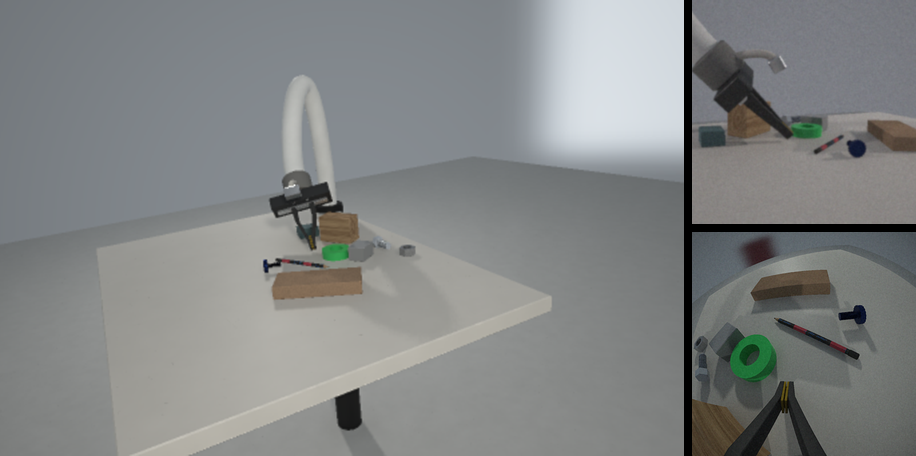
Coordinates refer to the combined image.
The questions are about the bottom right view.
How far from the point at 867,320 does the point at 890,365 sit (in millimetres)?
81

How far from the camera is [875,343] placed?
143 mm

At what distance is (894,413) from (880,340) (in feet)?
0.337

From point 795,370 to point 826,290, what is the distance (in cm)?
16.2

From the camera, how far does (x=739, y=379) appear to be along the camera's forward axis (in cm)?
13.9

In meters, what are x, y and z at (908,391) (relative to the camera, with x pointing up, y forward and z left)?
(-0.062, 0.098, -0.139)

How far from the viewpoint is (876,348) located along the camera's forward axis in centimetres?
13.8

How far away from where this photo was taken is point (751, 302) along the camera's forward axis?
9.30 inches

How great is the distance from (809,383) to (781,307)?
0.150 meters

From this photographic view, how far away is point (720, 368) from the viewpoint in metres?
0.153

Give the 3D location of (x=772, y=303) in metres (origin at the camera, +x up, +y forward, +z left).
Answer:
(0.082, 0.219, 0.065)

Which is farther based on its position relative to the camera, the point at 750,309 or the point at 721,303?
the point at 721,303

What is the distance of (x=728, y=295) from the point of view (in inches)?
11.70

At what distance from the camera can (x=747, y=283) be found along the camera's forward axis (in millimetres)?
313

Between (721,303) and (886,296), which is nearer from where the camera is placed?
(886,296)

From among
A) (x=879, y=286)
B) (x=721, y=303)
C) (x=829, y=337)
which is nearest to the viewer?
(x=829, y=337)

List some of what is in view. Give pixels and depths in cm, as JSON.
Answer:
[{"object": "bolt", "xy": [855, 314], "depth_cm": 15.1}, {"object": "pencil", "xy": [820, 338], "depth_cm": 15.0}, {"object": "nut", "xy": [702, 345], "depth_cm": 17.4}, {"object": "box", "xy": [792, 284], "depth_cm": 20.2}, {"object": "block", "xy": [712, 428], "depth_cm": 6.0}]

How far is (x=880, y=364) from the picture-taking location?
12.6 cm
